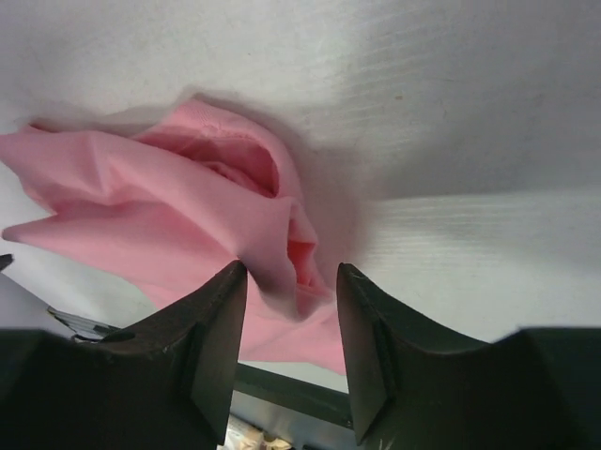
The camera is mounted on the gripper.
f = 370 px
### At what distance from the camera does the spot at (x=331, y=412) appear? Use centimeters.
Approx. 47.4 cm

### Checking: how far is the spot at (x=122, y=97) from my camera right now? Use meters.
Approx. 0.177 m

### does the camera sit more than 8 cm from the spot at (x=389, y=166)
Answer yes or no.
Yes

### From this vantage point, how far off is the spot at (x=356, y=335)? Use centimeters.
Approx. 11.0 cm

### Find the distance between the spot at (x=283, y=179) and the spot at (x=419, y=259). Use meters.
Approx. 0.077 m

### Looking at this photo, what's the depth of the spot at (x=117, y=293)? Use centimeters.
Approx. 46.4 cm

